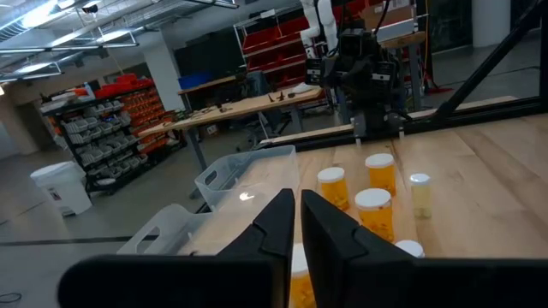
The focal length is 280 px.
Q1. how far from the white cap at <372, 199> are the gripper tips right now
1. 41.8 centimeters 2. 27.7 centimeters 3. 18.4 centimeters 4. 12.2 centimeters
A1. 2

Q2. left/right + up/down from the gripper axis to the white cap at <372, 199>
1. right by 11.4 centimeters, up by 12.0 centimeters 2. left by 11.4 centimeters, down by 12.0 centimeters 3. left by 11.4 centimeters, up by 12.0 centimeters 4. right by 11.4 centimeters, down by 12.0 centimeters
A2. 4

